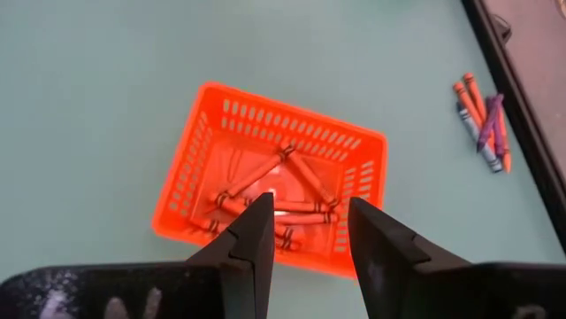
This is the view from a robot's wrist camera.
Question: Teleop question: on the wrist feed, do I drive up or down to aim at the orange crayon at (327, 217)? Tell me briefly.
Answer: It's down.

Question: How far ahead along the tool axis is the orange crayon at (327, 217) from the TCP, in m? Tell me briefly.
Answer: It's 0.118 m.

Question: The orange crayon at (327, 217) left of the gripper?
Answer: no

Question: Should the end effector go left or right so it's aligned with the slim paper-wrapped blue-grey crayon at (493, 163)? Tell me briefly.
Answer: That's right.

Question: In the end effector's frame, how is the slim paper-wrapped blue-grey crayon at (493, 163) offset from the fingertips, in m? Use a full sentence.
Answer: Shift 0.216 m to the right, 0.058 m down and 0.197 m forward.

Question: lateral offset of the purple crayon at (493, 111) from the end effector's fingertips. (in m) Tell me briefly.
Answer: It comes to 0.224 m to the right.

